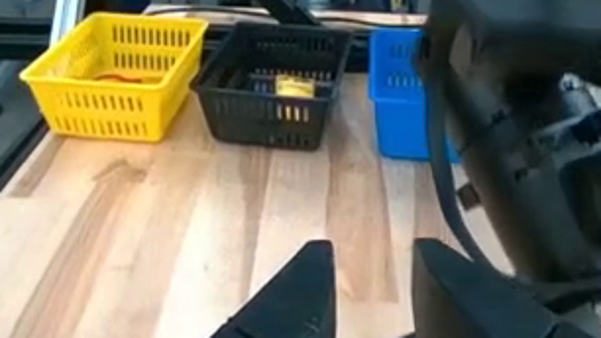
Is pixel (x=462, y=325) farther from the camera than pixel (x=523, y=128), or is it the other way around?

Pixel (x=523, y=128).

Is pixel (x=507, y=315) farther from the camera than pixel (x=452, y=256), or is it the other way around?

Pixel (x=452, y=256).

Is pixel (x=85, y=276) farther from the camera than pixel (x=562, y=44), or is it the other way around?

Pixel (x=85, y=276).

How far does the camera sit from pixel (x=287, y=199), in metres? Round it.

Around 0.46 m.

